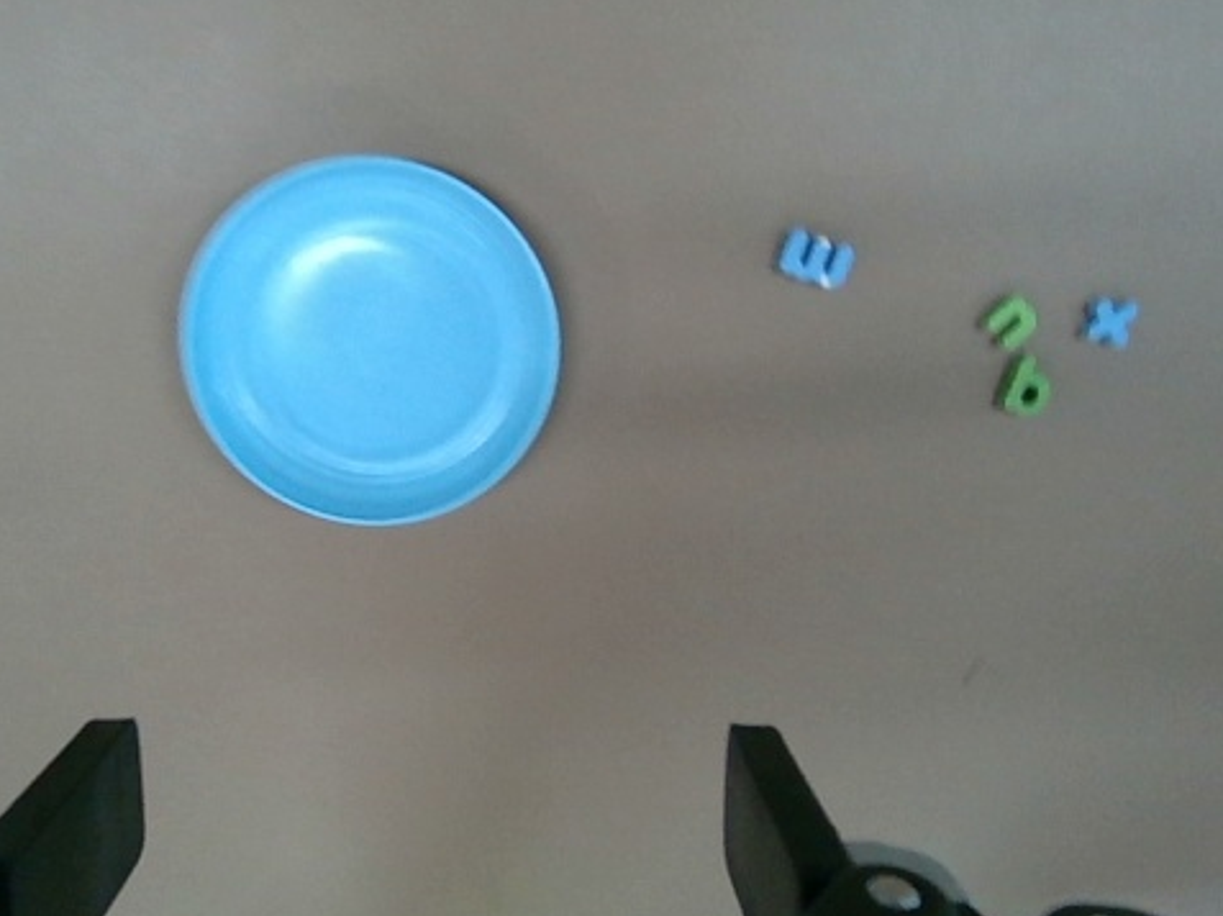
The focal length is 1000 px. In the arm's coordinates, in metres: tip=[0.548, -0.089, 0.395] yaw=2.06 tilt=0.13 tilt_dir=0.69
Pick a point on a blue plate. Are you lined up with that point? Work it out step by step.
Blue plate: at (370, 329)
Where the gripper would land: (457, 364)
Error right in the image: about -0.048 m
Error up in the image: about 0.021 m
Image right, in the arm's axes = (cos(yaw), sin(yaw)) = (cos(2.06), sin(2.06)) = (-0.470, 0.883)
Image up, in the arm's axes = (-sin(yaw), cos(yaw)) = (-0.883, -0.470)
Move = error right * image right + error up * image up = -0.048 * (-0.470, 0.883) + 0.021 * (-0.883, -0.470) = (0.004, -0.052) m
Target = tip + move = (0.548, -0.089) + (0.004, -0.052) = (0.552, -0.141) m
Distance to move = sqrt(0.004^2 + (-0.052)^2) = 0.052 m
Lined up (within 0.02 m)? 0.052 >= 0.02, so no
